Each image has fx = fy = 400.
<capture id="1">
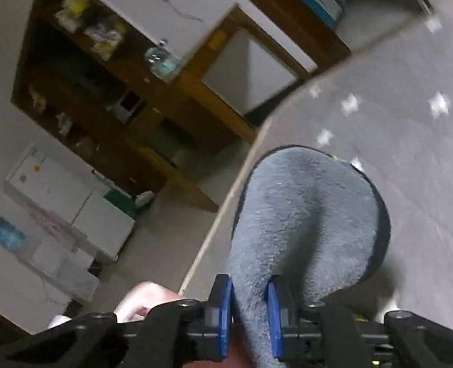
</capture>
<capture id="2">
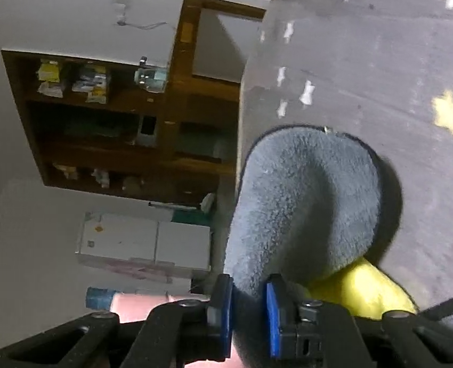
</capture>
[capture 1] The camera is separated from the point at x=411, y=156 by 0.29 meters.
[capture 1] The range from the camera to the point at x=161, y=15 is 2.46 meters.
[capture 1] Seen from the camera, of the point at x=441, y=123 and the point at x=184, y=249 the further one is the point at x=184, y=249.
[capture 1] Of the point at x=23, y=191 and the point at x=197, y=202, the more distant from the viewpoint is the point at x=23, y=191.
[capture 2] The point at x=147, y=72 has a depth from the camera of 2.48 meters.
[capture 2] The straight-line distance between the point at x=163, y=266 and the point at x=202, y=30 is 2.50 meters.
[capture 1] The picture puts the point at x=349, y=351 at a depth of 0.07 meters.
